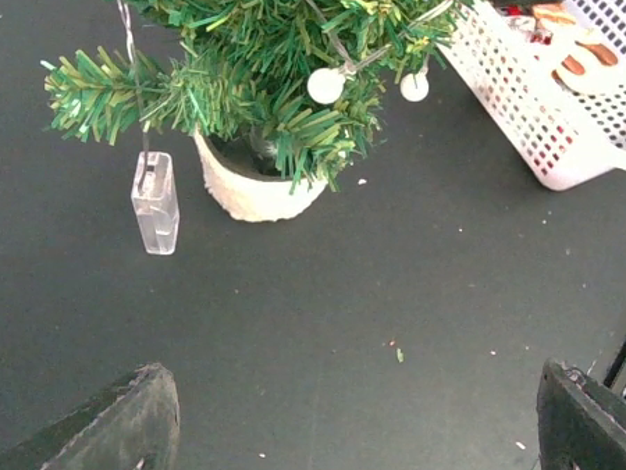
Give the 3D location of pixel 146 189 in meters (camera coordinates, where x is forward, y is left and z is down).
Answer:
(0.319, 0.094, -0.026)

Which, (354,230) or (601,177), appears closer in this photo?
(354,230)

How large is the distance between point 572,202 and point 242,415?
0.324 m

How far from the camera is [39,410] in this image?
325 mm

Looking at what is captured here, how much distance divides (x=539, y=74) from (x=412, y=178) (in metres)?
0.125

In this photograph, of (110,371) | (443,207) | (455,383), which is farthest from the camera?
(443,207)

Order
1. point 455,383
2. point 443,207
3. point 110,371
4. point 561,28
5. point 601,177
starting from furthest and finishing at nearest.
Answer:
point 561,28
point 601,177
point 443,207
point 455,383
point 110,371

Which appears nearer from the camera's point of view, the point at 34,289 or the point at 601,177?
the point at 34,289

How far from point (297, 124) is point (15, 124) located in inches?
10.13

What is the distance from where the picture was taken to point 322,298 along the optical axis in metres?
0.383

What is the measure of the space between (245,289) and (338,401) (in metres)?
0.095

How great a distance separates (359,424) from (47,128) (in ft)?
0.987

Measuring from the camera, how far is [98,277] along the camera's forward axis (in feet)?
1.193

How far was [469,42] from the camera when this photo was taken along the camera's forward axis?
0.454 m

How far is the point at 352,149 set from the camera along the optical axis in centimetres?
24.9

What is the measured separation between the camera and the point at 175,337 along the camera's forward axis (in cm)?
35.5

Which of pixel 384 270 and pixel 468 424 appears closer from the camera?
pixel 468 424

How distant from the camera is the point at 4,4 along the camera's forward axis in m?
0.448

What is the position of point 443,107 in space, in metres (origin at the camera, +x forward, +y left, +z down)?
(0.482, -0.118, -0.115)

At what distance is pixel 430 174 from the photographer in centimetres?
44.6

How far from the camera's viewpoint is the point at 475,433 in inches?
14.11

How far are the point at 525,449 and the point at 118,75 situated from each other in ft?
1.093

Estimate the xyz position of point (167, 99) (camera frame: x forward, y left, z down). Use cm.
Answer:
(23.2, 6.1, -5.7)
